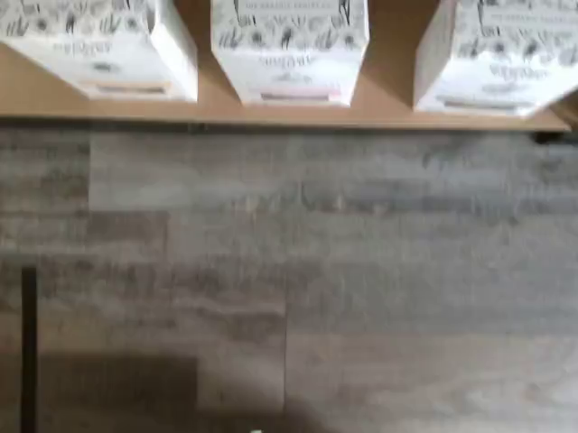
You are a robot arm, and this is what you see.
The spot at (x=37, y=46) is 9.3 inches above the floor.
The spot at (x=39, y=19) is 10.1 inches above the floor.
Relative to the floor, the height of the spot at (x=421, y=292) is 0.0 inches.
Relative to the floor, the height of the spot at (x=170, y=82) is 5.6 inches.
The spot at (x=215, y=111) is 2.8 inches above the floor.
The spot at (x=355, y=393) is 0.0 inches above the floor.
